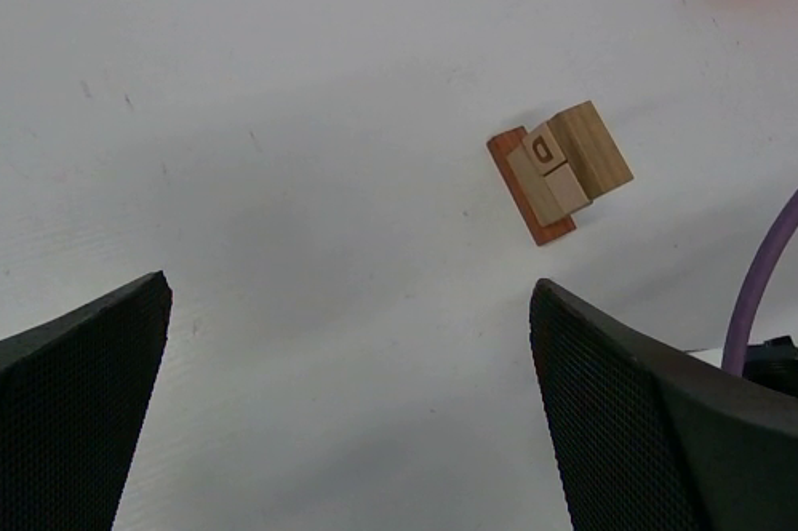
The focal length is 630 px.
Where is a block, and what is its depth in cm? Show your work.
Location: (598, 163)
Endpoints: (568, 110), (612, 190)
Size in pixels = sqrt((612 - 568)^2 + (190 - 110)^2) = 91 px
Actual size ≈ 5.8 cm
Distance from the camera = focal length * actual size / size in pixels = 630 * 5.8 / 91 = 40.2 cm
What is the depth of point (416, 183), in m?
0.46
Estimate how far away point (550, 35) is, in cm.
53.6
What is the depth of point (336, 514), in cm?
38.0
